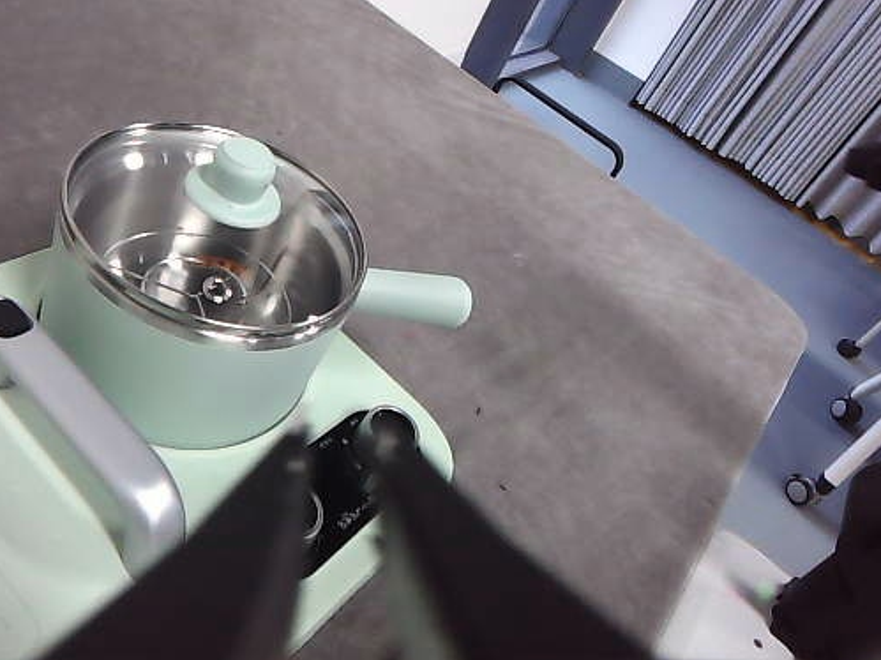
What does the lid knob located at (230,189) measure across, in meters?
0.042 m
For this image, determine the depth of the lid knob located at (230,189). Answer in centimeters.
38.2 cm
